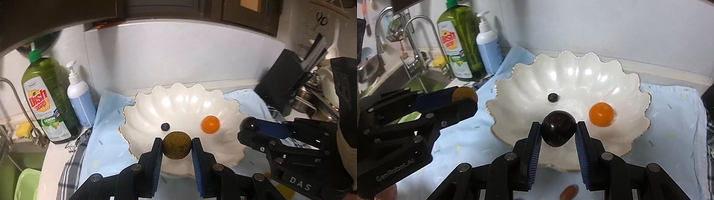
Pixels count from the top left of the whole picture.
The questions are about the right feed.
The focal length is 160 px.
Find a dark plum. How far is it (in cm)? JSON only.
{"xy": [559, 129], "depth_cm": 11.0}
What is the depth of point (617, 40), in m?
0.344
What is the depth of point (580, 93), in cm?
35.4
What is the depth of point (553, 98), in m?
0.334
